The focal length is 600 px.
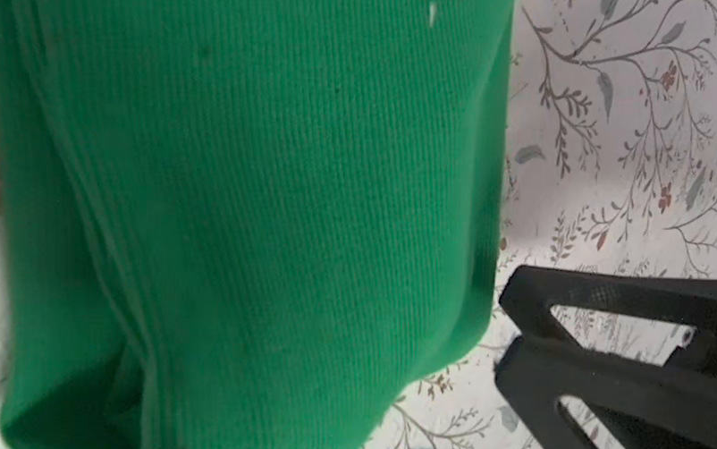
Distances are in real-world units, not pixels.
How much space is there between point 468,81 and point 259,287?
2.84 inches

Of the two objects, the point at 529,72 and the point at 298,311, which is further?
the point at 529,72

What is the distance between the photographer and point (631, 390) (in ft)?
0.501

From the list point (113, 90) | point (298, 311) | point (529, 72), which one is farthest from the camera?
point (529, 72)

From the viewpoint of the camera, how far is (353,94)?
0.130m

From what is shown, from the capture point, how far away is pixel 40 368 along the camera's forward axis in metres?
0.129

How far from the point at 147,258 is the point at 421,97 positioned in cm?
7.1

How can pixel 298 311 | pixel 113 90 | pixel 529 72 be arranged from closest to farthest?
pixel 113 90
pixel 298 311
pixel 529 72

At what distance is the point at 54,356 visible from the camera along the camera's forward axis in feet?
0.425

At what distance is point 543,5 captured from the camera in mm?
233

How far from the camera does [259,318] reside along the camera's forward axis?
0.393ft

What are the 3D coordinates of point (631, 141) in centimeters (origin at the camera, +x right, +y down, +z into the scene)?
(14.2, -4.3, 32.5)

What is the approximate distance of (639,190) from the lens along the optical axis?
0.350m

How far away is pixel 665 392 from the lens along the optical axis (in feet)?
0.490

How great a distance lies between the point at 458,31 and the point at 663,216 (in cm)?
29.6

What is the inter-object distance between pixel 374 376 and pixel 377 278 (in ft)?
0.068

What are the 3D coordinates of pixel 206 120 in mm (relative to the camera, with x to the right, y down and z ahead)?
(-30, -19, 113)

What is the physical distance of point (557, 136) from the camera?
0.270 metres

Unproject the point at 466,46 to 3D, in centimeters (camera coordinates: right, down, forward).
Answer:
(2.6, -4.2, 14.8)

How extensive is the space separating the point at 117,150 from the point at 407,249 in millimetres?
69

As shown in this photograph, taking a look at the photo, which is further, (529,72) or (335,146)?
(529,72)

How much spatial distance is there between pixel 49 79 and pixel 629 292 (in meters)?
0.172

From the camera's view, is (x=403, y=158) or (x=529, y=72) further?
(x=529, y=72)
